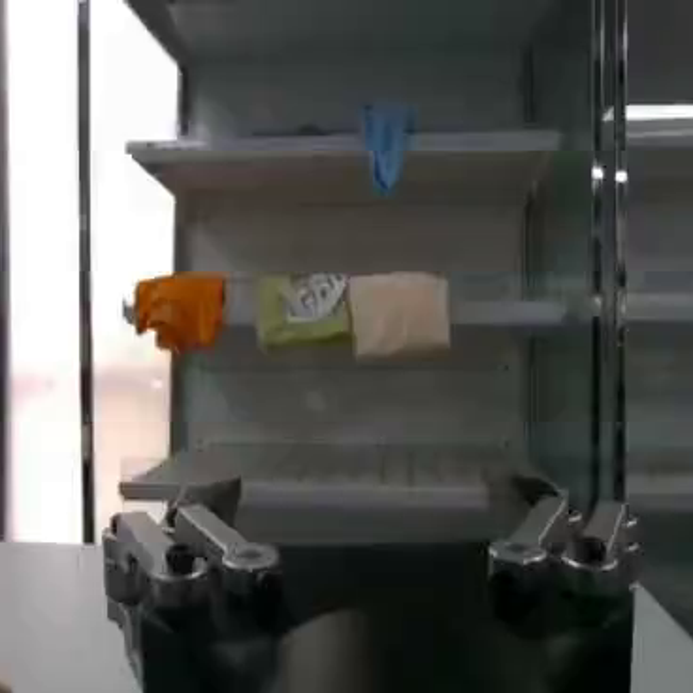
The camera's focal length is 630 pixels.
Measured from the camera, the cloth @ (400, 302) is 4 feet away.
